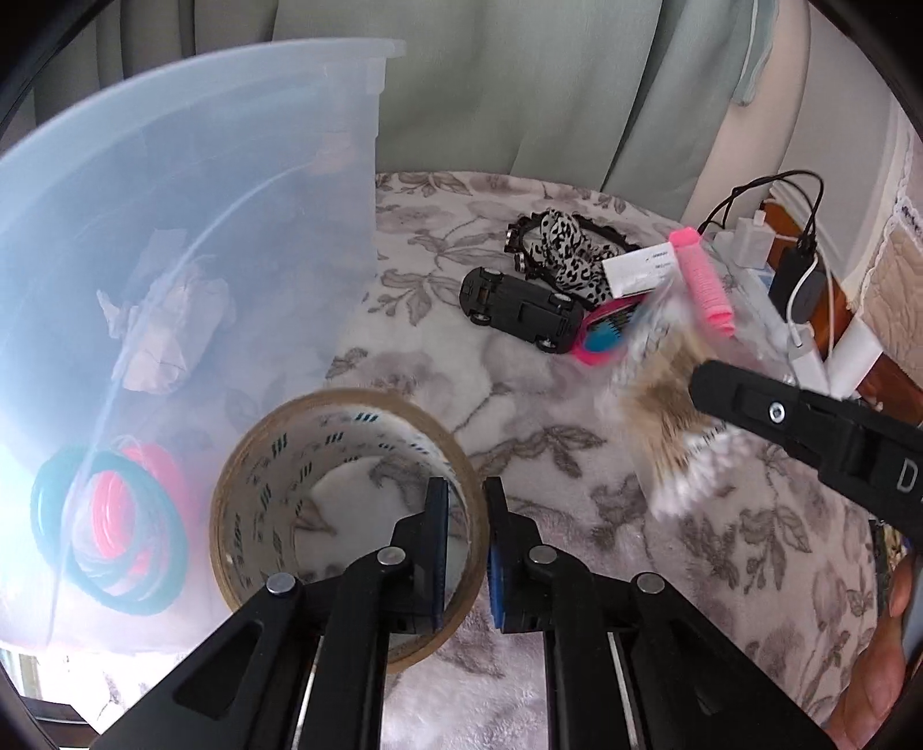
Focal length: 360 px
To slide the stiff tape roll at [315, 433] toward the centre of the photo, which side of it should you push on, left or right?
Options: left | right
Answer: left
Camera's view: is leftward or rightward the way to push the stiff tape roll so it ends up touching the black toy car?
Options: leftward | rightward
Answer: rightward
